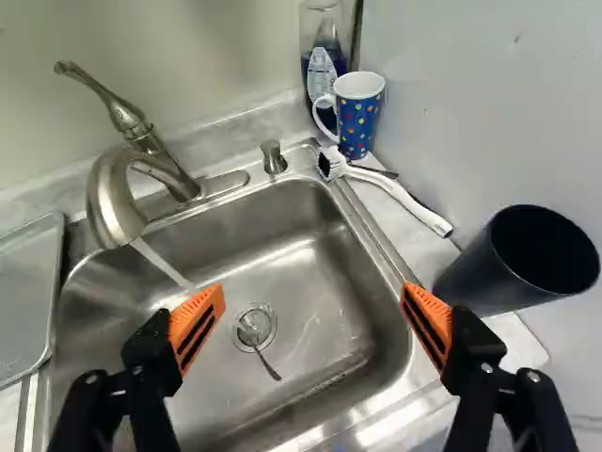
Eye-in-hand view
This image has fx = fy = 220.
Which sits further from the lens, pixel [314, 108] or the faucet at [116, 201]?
Pixel [314, 108] lies farther out.
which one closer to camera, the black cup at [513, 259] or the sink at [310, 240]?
the black cup
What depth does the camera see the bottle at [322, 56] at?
394 mm or so.
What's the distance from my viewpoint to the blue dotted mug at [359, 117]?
Maybe 404 mm.
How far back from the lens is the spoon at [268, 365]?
Roughly 503 mm from the viewpoint.
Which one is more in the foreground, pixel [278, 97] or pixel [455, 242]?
It looks like pixel [455, 242] is nearer.
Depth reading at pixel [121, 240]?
Maybe 225 mm.
